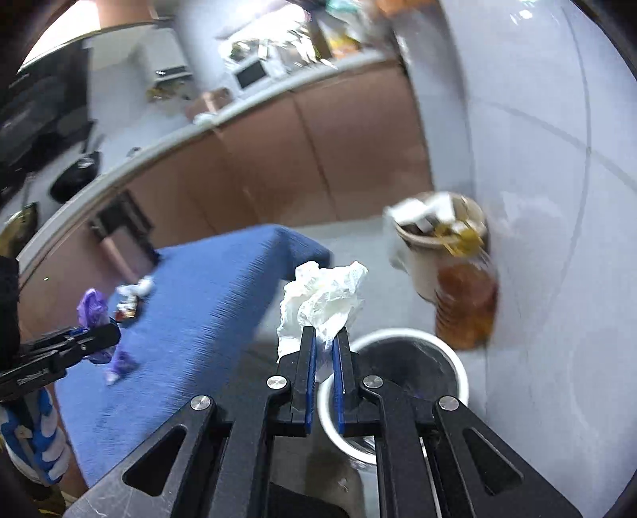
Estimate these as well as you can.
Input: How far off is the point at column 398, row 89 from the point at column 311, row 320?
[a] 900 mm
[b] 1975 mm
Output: a
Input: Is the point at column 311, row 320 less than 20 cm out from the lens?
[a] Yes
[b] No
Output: a
